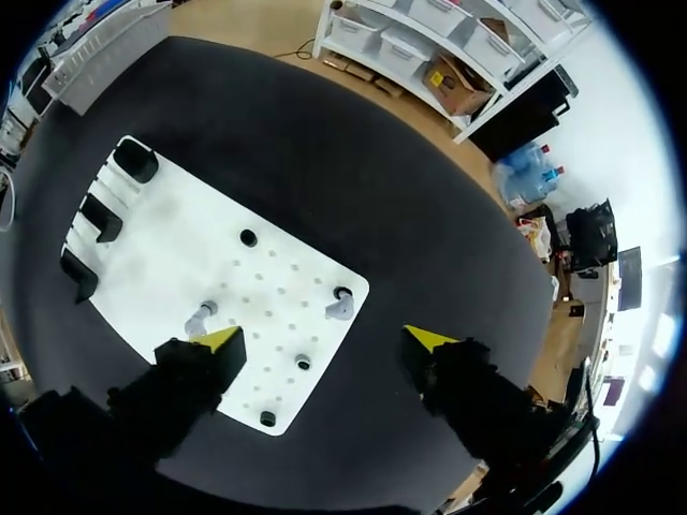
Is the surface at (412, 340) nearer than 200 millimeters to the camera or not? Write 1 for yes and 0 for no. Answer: 1
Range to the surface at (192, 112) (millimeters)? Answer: 172 millimeters.
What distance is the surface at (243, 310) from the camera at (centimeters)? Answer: 15.4 centimeters.
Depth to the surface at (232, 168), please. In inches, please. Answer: 6.8 inches.
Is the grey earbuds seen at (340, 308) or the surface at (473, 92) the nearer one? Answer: The grey earbuds seen at (340, 308).
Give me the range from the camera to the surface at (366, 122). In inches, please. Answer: 8.2 inches.
